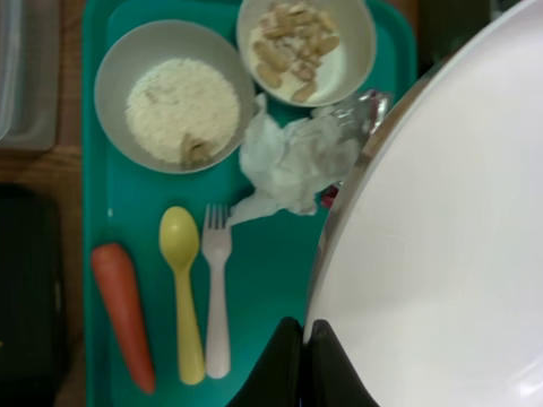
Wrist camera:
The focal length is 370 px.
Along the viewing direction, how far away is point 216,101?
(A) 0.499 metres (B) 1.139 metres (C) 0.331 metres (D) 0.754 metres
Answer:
(C)
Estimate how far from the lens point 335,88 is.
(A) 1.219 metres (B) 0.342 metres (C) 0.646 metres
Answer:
(B)
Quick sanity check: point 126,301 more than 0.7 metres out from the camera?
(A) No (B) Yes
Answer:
(A)
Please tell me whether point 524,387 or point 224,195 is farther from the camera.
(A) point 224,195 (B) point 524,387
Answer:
(A)
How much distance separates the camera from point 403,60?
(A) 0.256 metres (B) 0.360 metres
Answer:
(B)
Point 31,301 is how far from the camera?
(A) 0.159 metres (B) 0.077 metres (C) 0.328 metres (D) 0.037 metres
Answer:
(C)
